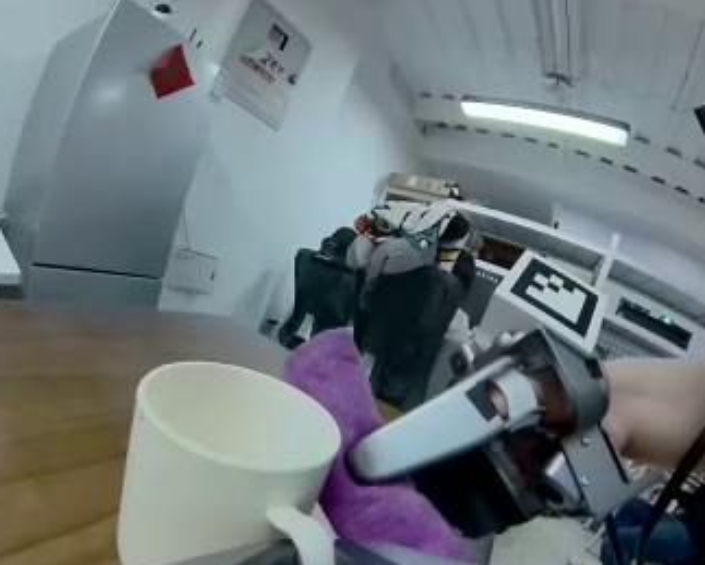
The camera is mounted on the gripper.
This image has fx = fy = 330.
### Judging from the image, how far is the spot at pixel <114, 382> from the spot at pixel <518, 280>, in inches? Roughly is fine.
About 13 in.

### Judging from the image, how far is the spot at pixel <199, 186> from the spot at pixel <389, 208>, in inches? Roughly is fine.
About 41 in.

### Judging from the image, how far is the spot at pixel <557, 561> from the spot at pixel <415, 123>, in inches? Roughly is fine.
About 160 in.

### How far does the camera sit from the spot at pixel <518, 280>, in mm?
About 207 mm.

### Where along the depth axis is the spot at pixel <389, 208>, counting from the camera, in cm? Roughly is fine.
About 121 cm.

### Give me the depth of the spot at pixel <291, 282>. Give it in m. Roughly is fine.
About 2.56 m.

